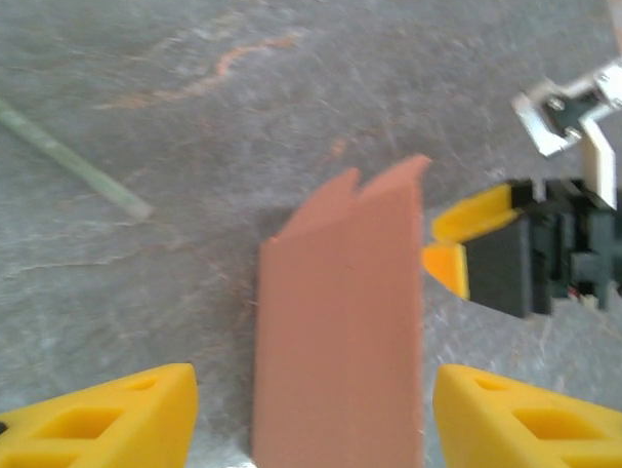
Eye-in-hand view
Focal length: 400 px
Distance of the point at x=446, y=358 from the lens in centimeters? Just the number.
37.0
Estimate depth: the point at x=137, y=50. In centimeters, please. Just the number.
28.1
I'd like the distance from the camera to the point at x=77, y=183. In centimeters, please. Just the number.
25.1
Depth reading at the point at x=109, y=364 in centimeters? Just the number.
24.5
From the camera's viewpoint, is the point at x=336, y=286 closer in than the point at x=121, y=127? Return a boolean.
True
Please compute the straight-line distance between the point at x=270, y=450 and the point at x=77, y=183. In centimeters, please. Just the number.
20.3
